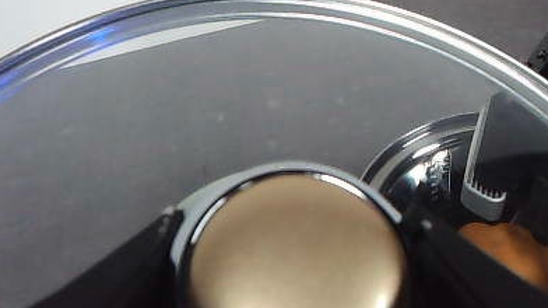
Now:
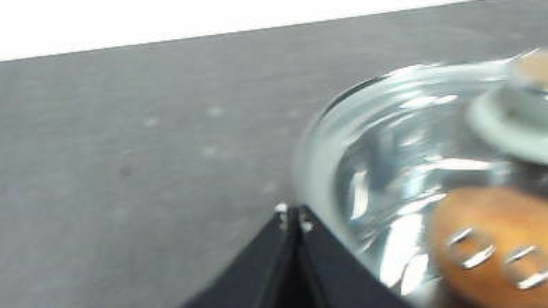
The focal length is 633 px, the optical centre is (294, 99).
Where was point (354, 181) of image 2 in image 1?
hidden
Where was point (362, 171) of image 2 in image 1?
hidden
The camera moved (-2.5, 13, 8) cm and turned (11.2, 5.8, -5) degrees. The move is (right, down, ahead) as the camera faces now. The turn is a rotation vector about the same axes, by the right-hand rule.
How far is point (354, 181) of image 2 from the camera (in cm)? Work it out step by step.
Match in image 1: hidden, so can't triangulate
Depth ≈ 36.3 cm
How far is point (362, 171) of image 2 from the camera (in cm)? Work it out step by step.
Match in image 1: hidden, so can't triangulate
Depth ≈ 37.2 cm
